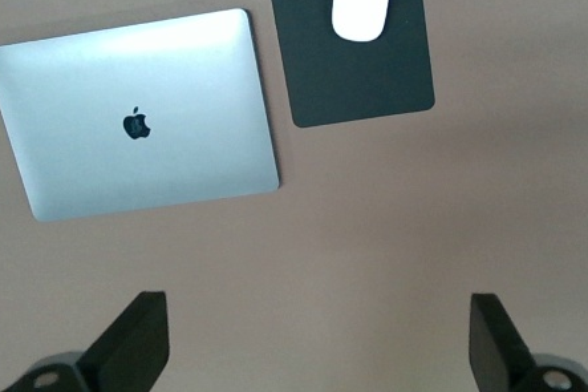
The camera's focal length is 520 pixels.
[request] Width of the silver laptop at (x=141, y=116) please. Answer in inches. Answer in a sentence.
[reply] The silver laptop at (x=141, y=116) measures 8.3 inches across.
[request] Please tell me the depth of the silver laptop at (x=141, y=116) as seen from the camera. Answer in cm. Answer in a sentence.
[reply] The camera sees the silver laptop at (x=141, y=116) at a depth of 59.0 centimetres.
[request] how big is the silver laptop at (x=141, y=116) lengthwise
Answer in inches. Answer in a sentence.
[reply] The longest side of the silver laptop at (x=141, y=116) is approximately 12.0 inches.
